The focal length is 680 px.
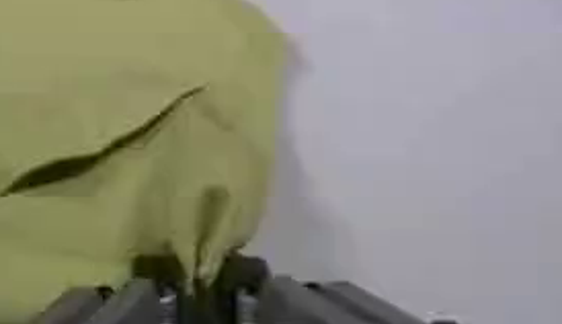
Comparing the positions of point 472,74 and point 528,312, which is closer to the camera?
point 528,312

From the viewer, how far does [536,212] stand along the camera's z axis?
279 millimetres

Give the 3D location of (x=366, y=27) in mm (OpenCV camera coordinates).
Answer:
(48, -79, 407)

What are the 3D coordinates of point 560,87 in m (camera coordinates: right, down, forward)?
(0.141, -0.039, 0.368)

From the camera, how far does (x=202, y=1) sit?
1.323 feet

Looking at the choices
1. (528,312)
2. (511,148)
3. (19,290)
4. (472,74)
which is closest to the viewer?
(19,290)

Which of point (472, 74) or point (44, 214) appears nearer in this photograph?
point (44, 214)

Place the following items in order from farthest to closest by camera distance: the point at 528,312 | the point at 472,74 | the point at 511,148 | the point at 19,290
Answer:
the point at 472,74 > the point at 511,148 > the point at 528,312 > the point at 19,290

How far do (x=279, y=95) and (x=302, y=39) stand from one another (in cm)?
6.6

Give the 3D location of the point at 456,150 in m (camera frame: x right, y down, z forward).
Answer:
(0.075, -0.005, 0.310)

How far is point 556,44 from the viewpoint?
1.348 feet

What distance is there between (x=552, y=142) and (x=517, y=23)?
0.436ft

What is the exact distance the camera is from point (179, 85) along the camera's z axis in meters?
0.311

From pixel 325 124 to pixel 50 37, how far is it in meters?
0.160

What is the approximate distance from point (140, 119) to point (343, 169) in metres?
0.088

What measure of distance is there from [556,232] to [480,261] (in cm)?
3.8

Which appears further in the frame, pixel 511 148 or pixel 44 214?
pixel 511 148

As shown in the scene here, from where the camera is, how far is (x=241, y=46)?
14.36 inches

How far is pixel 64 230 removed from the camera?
23.5 cm

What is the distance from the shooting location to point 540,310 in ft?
0.777

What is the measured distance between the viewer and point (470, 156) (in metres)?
0.306

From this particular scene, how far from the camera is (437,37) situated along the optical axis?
40.4cm

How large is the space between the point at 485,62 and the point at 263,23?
0.122 metres
